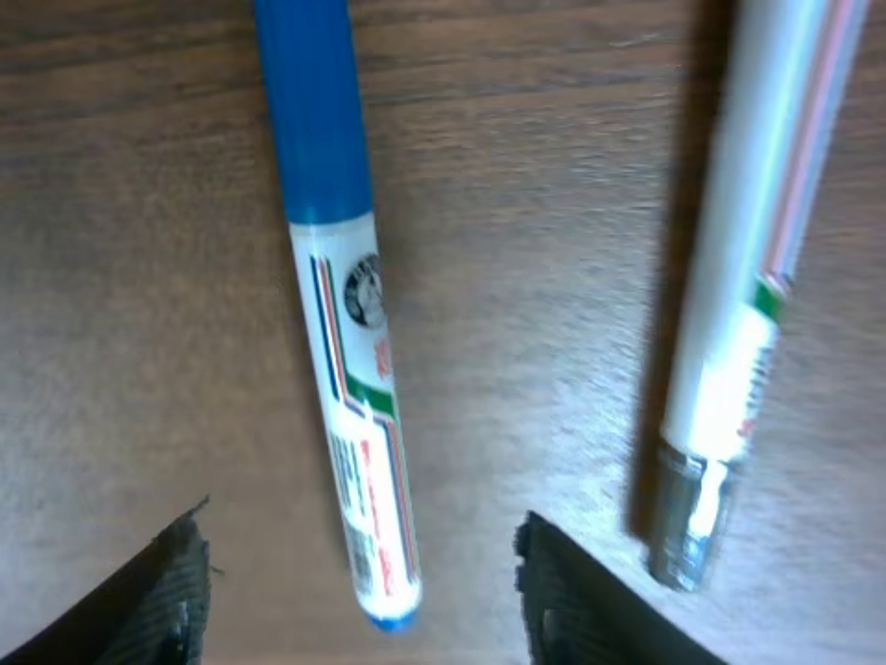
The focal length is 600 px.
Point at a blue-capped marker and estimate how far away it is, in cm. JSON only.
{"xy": [305, 30], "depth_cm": 8.8}
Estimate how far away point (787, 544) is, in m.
0.152
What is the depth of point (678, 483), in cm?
12.8
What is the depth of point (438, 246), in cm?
11.7
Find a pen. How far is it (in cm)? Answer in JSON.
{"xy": [798, 36], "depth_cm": 8.9}
